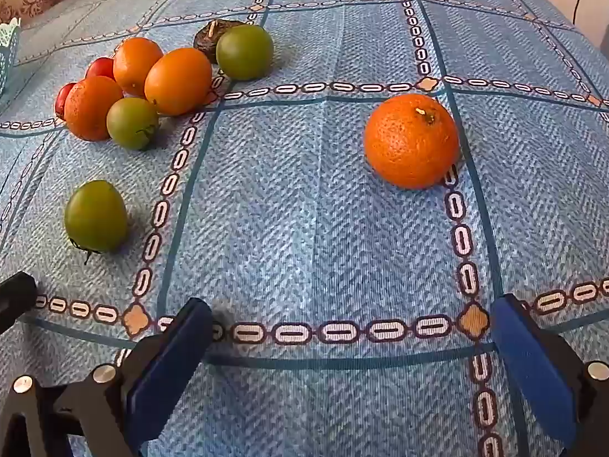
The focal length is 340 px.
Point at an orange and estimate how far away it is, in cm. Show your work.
Position in the image: (411, 138)
Opposite edges: (374, 110), (448, 169)
Size in pixels = √((448 − 374)² + (169 − 110)²) = 95 px
Physical size ≈ 3.8 cm
Depth = focal length × physical size / size in pixels = 340 × 3.8 / 95 = 13.6 cm
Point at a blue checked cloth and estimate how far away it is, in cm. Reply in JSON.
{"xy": [352, 411], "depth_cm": 9.2}
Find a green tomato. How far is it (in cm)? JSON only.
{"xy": [244, 49], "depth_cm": 17.3}
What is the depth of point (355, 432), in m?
0.088
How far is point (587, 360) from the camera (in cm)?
9.3
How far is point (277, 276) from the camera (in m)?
0.120
